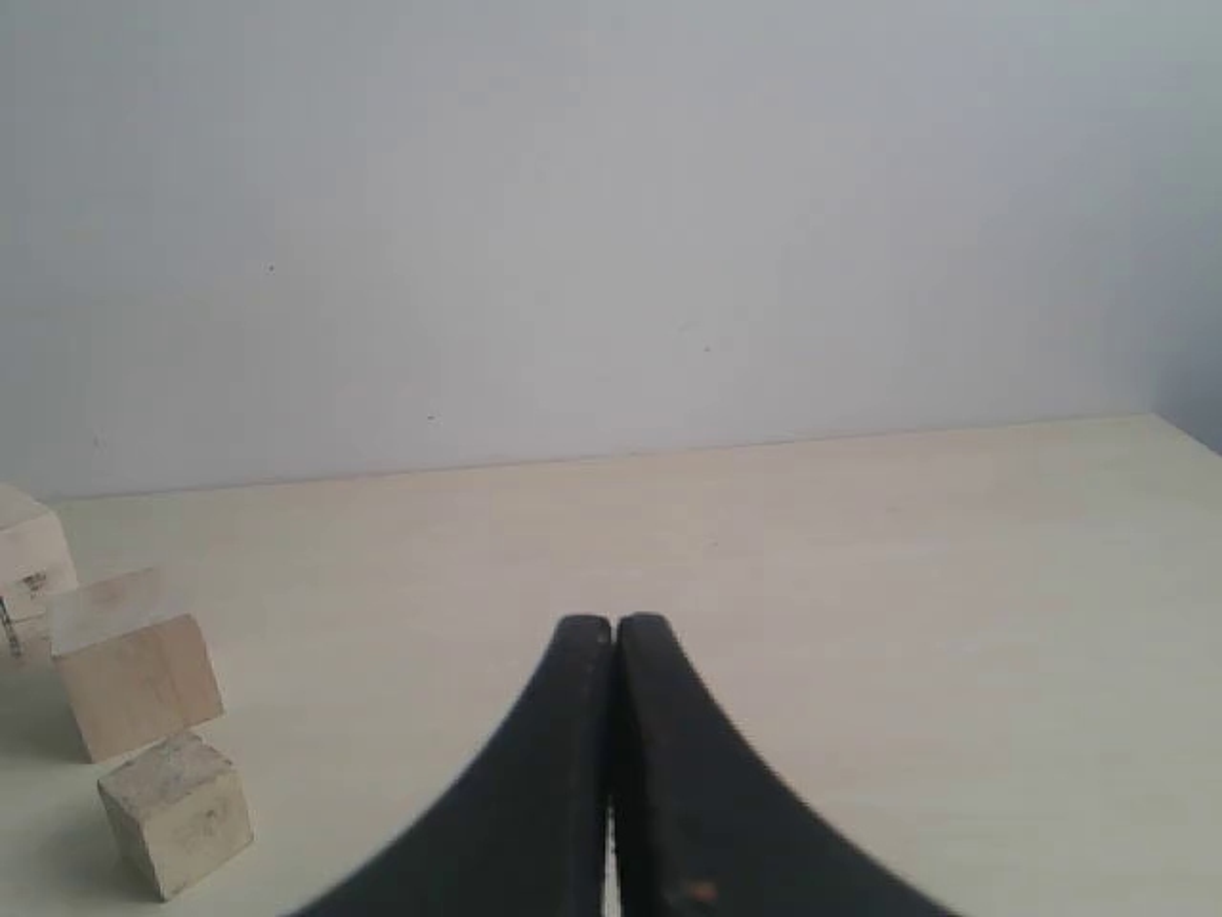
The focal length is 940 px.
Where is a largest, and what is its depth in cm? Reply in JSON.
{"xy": [29, 562], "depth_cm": 54.4}
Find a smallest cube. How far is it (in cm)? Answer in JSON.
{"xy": [174, 818], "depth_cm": 35.8}
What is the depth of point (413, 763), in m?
0.425
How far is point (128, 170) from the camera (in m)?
0.593
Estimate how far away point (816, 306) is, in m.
0.651
